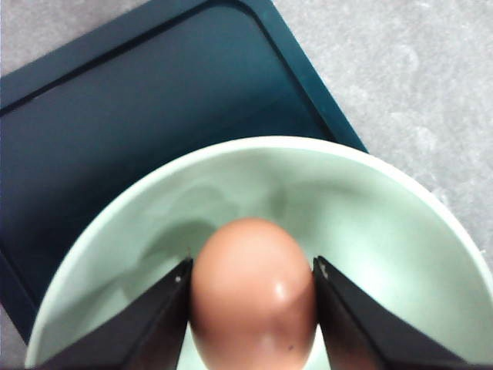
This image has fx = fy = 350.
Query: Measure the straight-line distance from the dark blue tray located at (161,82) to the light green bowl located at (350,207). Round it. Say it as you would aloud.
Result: ten centimetres
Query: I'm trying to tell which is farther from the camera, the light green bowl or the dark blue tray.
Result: the dark blue tray
